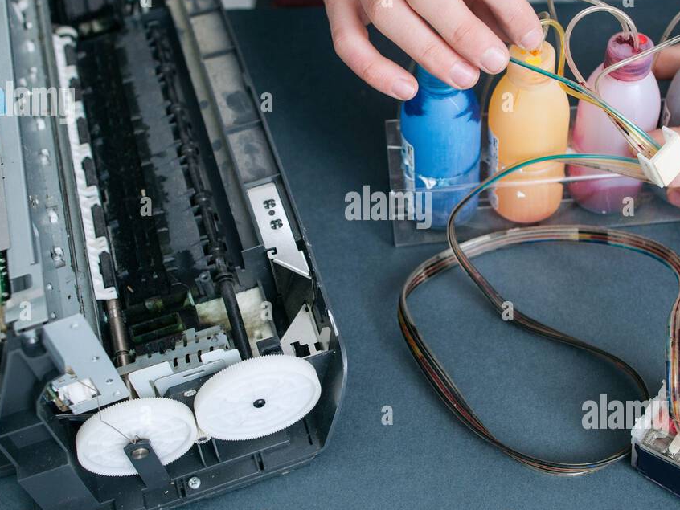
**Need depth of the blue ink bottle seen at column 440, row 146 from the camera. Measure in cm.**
62 centimeters

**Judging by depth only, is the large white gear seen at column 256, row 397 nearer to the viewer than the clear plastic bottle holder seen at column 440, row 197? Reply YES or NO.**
YES

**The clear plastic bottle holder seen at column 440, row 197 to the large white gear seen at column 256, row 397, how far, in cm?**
16 centimeters

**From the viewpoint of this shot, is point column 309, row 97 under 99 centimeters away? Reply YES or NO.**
YES

